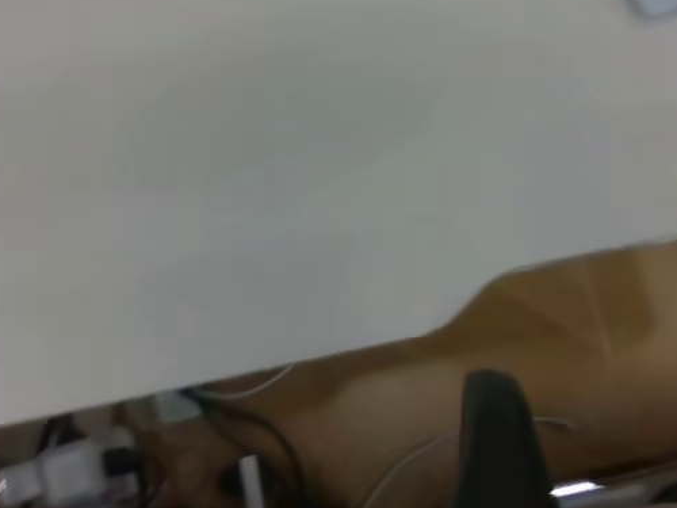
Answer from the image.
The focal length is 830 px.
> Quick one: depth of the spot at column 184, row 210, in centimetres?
approximately 44.9 cm
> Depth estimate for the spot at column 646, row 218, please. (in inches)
approximately 18.1 in
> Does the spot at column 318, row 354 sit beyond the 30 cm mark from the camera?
yes
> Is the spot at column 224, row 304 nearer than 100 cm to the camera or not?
yes
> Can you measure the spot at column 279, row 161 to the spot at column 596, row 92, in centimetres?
approximately 18.4 cm
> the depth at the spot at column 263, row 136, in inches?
approximately 18.0 in
